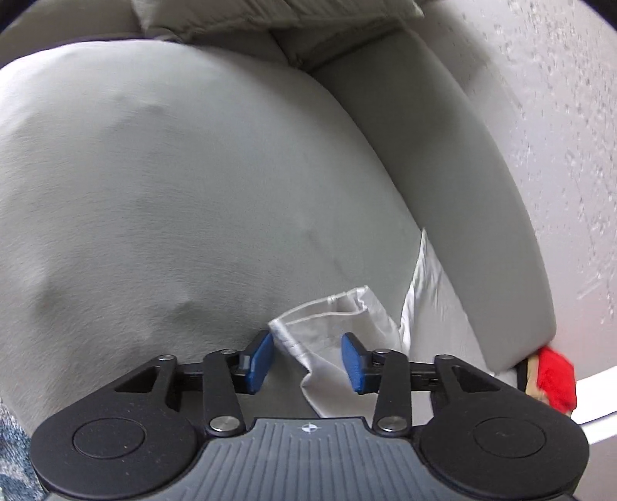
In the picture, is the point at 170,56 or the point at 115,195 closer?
the point at 115,195

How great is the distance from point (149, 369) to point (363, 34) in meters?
0.66

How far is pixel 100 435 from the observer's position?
0.04m

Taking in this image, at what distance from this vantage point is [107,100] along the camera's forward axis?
0.11m

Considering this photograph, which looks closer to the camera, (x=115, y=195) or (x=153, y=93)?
(x=115, y=195)

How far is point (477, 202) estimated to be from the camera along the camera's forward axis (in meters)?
0.51

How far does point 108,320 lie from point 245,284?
77mm

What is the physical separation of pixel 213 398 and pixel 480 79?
78.8 cm

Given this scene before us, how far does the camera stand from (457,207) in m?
0.52

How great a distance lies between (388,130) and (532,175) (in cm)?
40.4

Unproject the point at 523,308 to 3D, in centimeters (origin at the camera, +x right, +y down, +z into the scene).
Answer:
(49.7, 8.2, 55.8)

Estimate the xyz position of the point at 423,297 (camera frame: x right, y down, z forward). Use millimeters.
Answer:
(142, 31, 360)

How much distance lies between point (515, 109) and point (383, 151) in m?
0.39

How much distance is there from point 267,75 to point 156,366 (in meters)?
0.32

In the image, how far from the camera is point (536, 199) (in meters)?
0.56

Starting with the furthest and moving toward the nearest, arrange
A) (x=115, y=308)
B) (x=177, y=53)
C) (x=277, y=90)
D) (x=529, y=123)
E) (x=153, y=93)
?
1. (x=529, y=123)
2. (x=277, y=90)
3. (x=177, y=53)
4. (x=153, y=93)
5. (x=115, y=308)

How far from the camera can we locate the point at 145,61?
0.465 feet

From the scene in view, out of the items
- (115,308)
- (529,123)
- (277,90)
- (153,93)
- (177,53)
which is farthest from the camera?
(529,123)

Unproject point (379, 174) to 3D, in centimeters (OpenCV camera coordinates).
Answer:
(9.6, -15.1, 41.1)

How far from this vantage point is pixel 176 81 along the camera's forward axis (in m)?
0.16

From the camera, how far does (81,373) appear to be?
0.237 ft

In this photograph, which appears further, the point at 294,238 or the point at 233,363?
the point at 294,238

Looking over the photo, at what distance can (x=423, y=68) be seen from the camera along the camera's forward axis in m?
0.45
